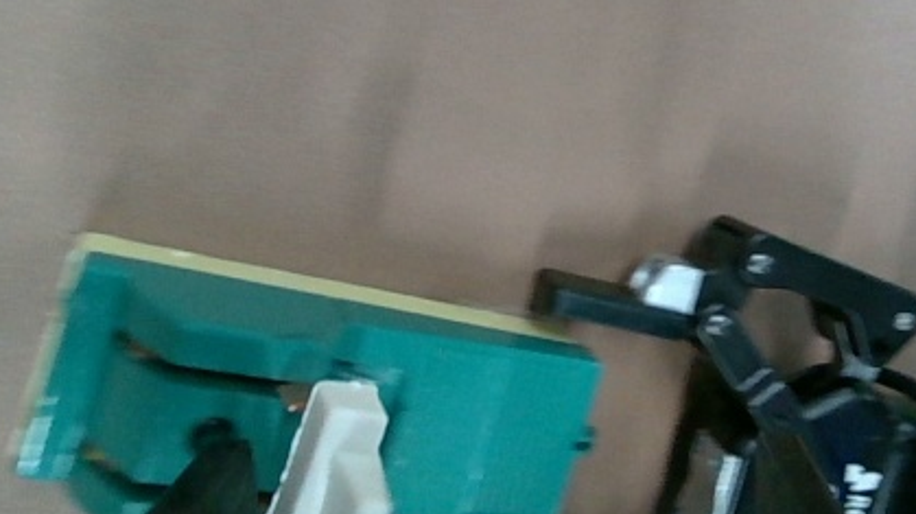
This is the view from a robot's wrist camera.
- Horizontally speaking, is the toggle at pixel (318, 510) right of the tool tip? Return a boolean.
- false
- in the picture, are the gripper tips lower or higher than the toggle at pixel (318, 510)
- higher
